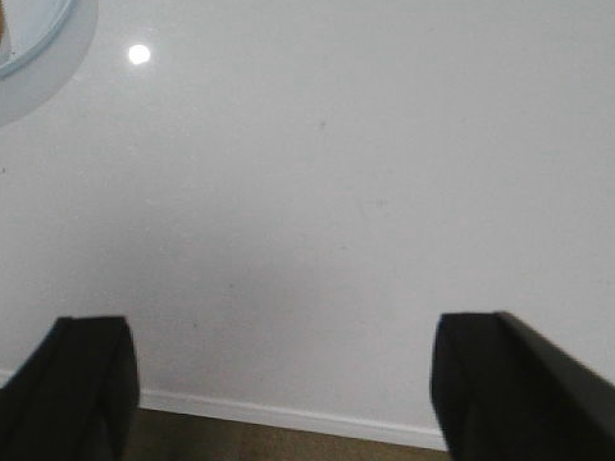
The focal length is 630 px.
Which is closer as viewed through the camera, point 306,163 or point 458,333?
point 458,333

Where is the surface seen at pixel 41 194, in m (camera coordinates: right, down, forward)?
(-0.162, -0.022, 0.377)

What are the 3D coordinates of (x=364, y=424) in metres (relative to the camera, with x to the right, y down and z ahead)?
(0.031, 0.106, 0.357)

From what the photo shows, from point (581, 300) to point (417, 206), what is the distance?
4.24 inches

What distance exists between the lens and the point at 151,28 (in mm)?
414

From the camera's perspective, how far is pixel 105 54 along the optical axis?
406 mm

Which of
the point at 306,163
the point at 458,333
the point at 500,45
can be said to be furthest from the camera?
the point at 500,45

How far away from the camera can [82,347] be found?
0.099 metres

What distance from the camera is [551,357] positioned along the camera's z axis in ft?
0.308

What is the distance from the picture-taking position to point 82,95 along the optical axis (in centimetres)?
39.7

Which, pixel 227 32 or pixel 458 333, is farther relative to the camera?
pixel 227 32

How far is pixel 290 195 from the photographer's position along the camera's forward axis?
390mm

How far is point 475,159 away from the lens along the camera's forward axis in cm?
40.6

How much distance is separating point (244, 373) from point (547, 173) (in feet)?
0.737

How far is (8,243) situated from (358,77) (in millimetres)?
242

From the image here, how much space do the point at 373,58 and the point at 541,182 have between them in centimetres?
13.3

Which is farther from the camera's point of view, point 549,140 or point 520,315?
point 549,140

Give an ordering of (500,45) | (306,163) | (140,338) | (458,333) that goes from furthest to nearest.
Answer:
(500,45) → (306,163) → (140,338) → (458,333)

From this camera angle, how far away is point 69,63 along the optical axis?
0.402 m

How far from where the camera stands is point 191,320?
1.194 ft

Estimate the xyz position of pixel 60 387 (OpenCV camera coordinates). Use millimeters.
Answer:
(-35, 22, 89)

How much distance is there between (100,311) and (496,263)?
23.5 centimetres

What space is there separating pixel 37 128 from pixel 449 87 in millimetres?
267
